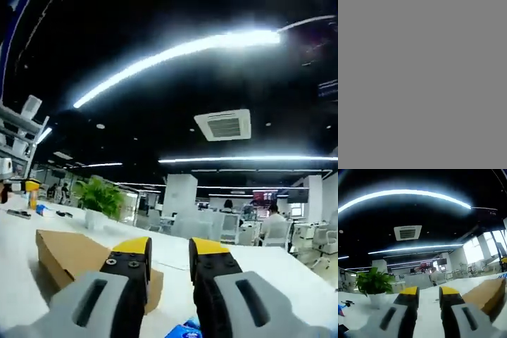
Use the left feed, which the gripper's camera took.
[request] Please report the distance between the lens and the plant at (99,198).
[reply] 0.81 m
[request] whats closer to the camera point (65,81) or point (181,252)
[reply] point (181,252)
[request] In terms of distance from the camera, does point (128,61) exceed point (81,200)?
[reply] yes
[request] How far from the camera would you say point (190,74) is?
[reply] 1.79 m
